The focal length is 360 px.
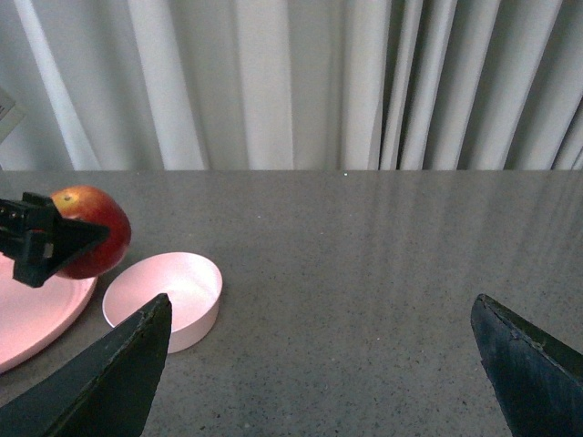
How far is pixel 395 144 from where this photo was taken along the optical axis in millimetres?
692

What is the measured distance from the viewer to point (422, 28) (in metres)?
0.573

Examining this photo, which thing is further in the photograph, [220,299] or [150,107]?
[150,107]

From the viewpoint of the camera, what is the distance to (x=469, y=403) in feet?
1.049

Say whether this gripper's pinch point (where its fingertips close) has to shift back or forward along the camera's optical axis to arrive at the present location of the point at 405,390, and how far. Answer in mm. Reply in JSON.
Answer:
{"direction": "forward", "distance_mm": 231}

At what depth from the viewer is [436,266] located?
0.481 metres

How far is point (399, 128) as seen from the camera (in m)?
0.673

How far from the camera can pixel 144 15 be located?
1.890 ft

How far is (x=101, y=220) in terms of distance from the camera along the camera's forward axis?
0.333 metres

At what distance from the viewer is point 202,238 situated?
53.7 centimetres

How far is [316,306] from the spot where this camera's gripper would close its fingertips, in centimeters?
32.9

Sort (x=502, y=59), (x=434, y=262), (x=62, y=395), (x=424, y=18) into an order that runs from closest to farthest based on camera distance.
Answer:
(x=62, y=395)
(x=434, y=262)
(x=424, y=18)
(x=502, y=59)

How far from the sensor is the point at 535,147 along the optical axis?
2.262ft

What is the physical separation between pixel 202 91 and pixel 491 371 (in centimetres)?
68.2

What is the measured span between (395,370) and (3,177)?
816 millimetres

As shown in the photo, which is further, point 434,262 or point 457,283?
point 434,262

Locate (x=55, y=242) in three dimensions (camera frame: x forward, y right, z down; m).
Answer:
(0.292, -0.192, 0.016)

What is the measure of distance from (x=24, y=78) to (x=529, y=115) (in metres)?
0.937

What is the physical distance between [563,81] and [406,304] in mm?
506

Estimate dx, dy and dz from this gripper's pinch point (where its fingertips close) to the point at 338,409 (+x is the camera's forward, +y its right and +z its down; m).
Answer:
(0.216, 0.033, 0.141)

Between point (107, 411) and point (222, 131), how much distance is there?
688 mm

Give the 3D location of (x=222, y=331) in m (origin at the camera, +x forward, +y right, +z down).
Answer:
(0.389, -0.074, 0.117)

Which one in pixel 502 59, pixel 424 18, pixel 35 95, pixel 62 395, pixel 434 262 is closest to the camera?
pixel 62 395

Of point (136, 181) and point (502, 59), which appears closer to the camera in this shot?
point (502, 59)

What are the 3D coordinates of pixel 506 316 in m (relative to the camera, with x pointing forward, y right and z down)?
(0.089, 0.053, 0.023)

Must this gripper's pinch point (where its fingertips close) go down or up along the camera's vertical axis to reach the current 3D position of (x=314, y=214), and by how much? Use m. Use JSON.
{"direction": "up", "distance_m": 0.036}

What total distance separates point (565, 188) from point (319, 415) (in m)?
0.647
